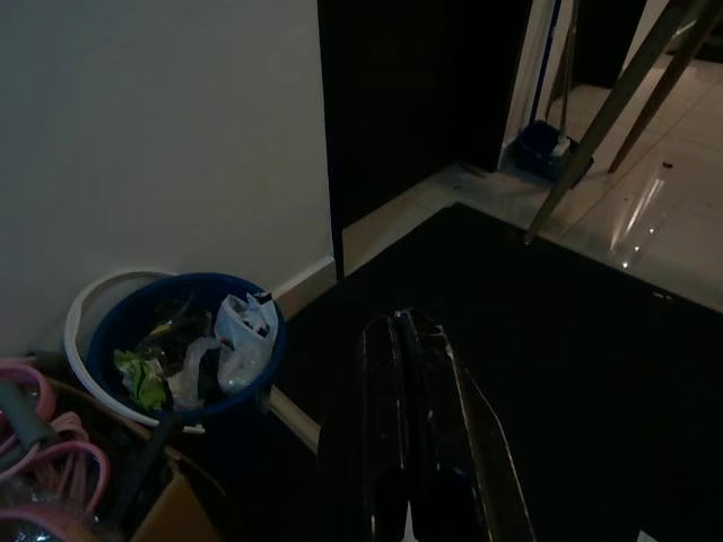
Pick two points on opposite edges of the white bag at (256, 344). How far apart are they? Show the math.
Physical span ≈ 9.0 cm
Edges: (223, 344), (275, 344)
Span in the image = 275 - 223 = 52 px
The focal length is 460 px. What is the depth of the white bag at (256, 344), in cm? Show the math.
Distance = focal length · physical span / span in the image = 460 · 9.0 / 52 = 79.6 cm
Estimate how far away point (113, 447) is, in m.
0.605
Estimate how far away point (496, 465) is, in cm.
6.5
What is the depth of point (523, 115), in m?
1.651
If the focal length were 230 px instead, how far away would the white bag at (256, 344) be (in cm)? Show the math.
Distance = focal length · physical span / span in the image = 230 · 9.0 / 52 = 39.8 cm
